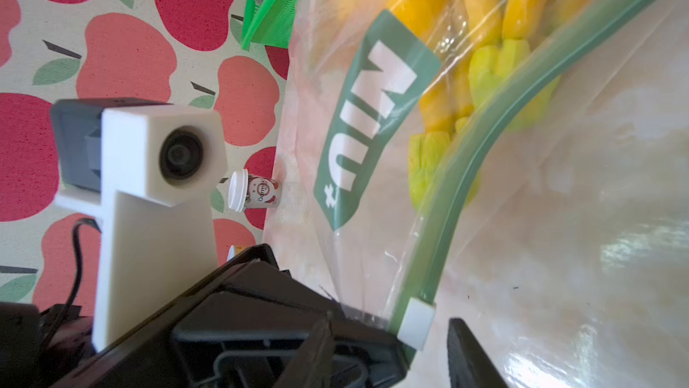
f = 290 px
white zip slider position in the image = (x=416, y=323)
